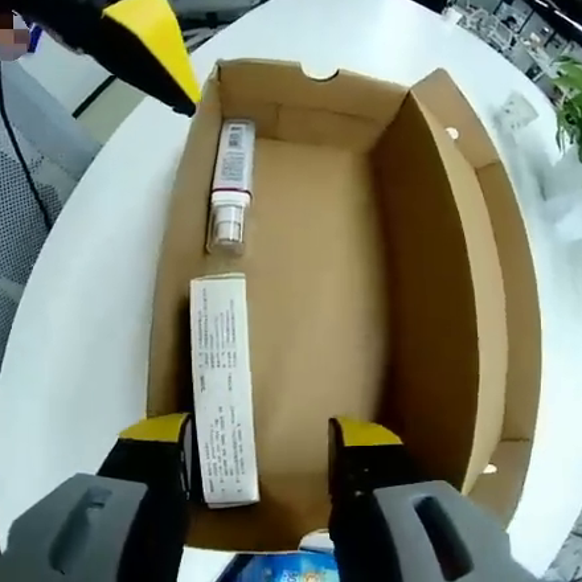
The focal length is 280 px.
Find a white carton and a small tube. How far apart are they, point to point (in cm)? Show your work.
White carton: pixel (216, 298), depth ≈ 13.3 cm
Small tube: pixel (232, 196), depth ≈ 18.8 cm
Difference across the image ≈ 6.9 cm
Depth difference = 18.8 - 13.3 = 5.5 cm
Distance = √(difference across the image² + depth difference²) = √(6.9² + 5.5²) = 8.8 cm
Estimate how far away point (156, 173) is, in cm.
22.3
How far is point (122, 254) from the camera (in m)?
0.202
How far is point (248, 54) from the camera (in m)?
0.282
